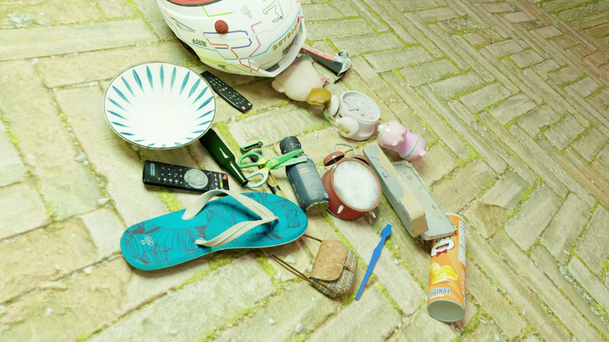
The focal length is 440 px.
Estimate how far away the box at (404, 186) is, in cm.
86.1
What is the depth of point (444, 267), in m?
0.781
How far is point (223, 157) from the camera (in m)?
0.754
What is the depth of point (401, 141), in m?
0.918
